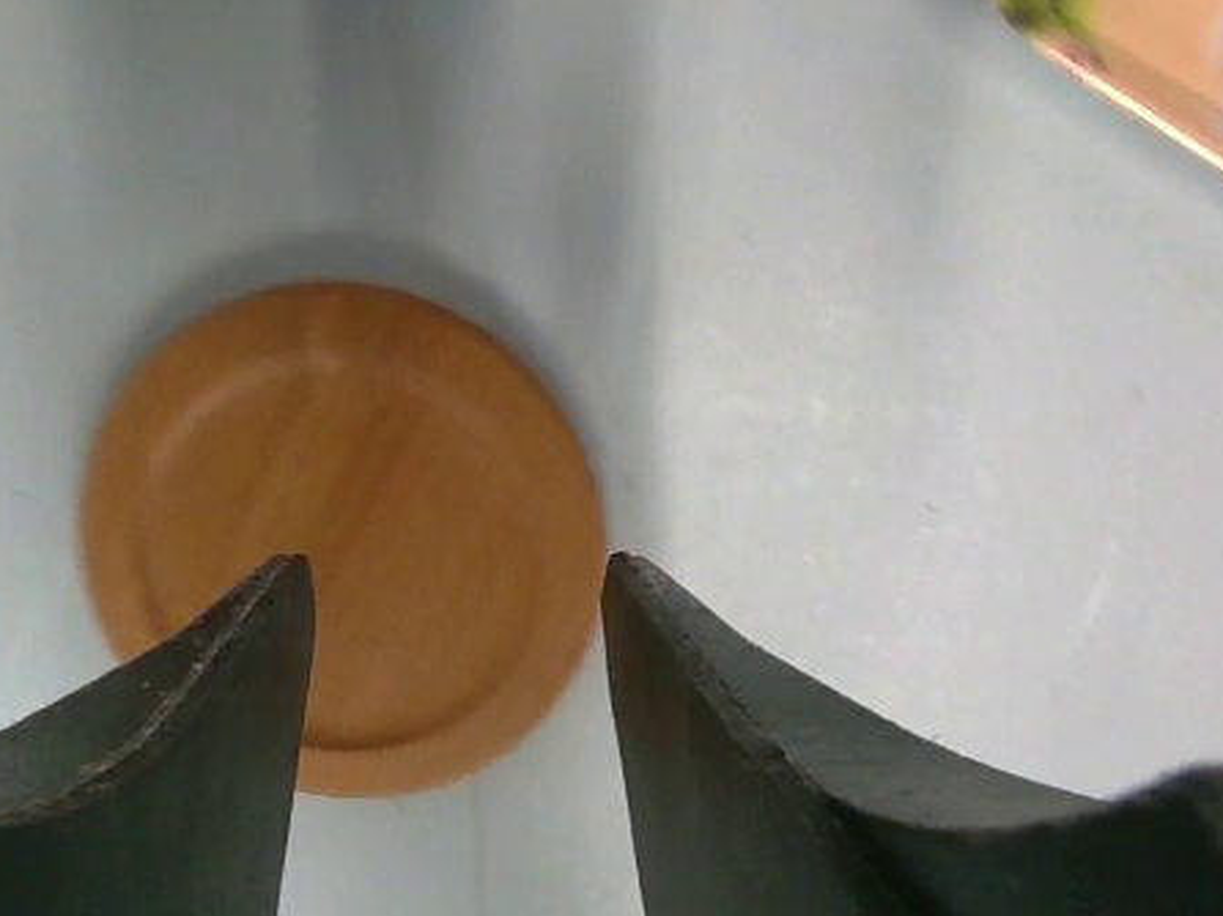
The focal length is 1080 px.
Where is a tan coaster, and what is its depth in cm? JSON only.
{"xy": [346, 426], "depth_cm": 17.3}
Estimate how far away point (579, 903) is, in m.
0.195
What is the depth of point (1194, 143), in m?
0.150
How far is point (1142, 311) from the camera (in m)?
0.161
